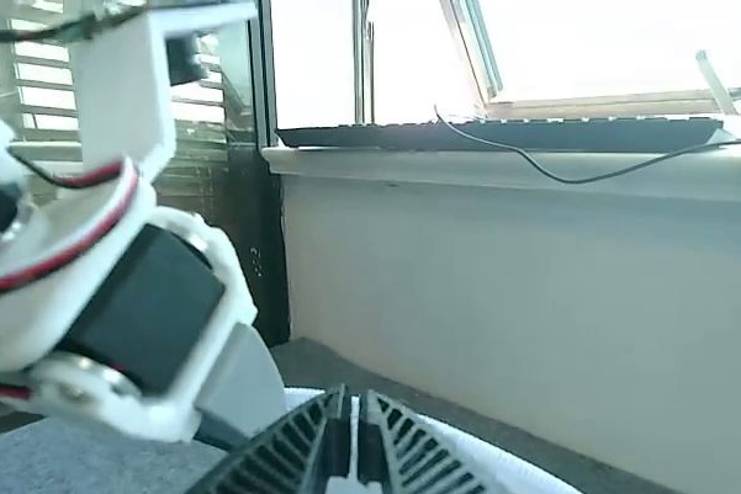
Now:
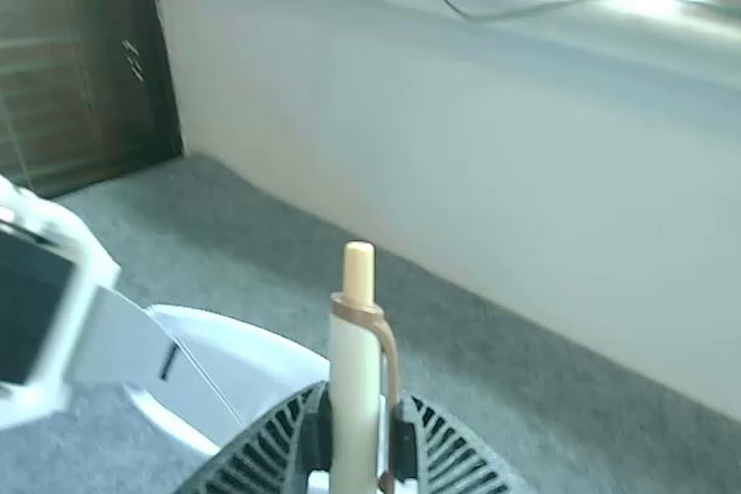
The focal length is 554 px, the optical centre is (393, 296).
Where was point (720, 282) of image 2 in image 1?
out of view
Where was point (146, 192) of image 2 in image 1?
hidden
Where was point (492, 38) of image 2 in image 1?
[587, 205]
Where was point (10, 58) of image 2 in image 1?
hidden
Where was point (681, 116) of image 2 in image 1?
out of view
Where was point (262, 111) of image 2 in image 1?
[365, 296]
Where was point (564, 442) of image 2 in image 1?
out of view
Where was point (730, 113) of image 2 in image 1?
out of view
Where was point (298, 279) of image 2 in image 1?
hidden
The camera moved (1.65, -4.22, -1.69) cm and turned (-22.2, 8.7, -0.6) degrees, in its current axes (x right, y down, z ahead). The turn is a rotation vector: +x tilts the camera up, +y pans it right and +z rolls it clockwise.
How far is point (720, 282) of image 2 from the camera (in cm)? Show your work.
Match in image 1: out of view, so can't triangulate
Depth ~ 41.1 cm
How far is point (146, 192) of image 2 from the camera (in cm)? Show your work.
Match in image 1: hidden, so can't triangulate
Depth ~ 65.4 cm
